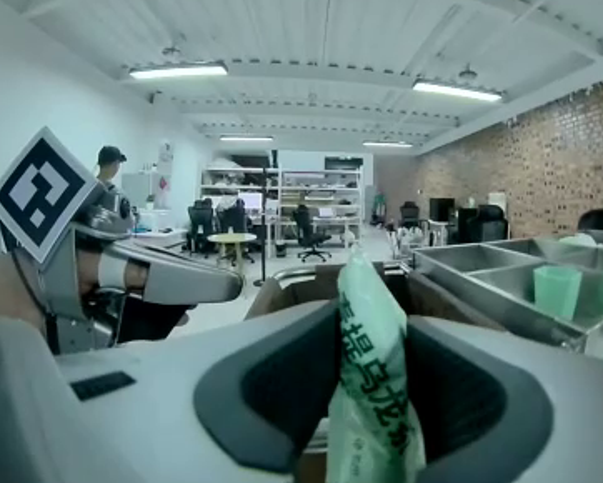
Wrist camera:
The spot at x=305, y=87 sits 3.27 meters from the camera.
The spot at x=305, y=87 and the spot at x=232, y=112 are 1.53 meters apart.
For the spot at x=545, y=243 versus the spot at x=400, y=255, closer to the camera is the spot at x=545, y=243.
